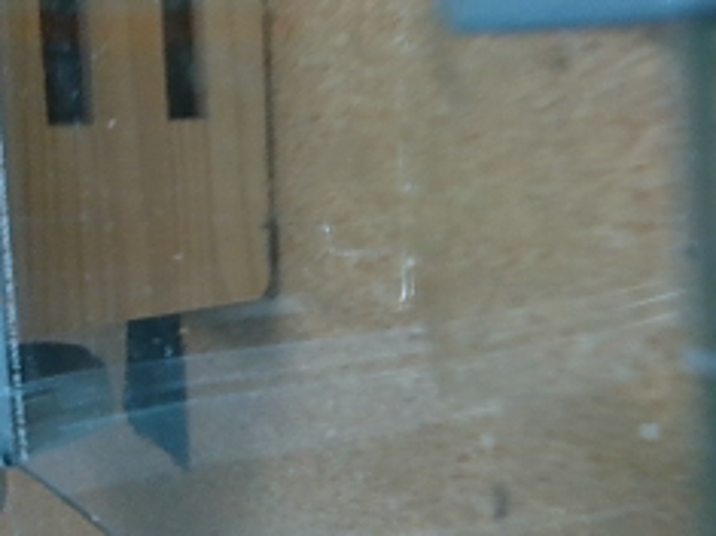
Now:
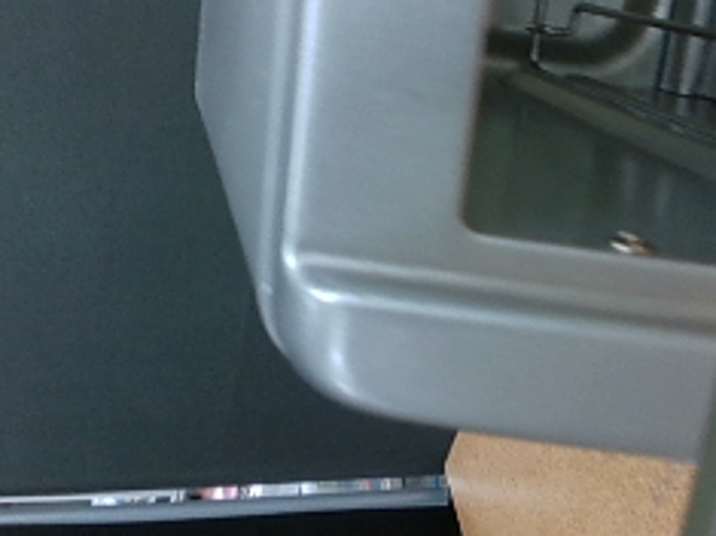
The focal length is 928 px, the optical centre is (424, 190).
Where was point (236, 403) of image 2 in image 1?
out of view
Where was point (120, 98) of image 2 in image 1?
out of view
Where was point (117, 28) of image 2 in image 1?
out of view
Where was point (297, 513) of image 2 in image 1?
out of view
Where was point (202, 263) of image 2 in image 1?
out of view
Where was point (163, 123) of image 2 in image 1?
out of view
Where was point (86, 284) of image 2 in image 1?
out of view
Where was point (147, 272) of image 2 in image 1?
out of view
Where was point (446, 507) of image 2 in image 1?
out of view
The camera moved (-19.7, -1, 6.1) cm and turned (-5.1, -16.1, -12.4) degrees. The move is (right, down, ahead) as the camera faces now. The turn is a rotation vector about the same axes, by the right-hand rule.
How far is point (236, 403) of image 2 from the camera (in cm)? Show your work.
In image 1: out of view, so can't triangulate
Depth by eye ~ 66.2 cm
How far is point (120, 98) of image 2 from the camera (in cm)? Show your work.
In image 1: out of view, so can't triangulate
Depth by eye ~ 51.9 cm
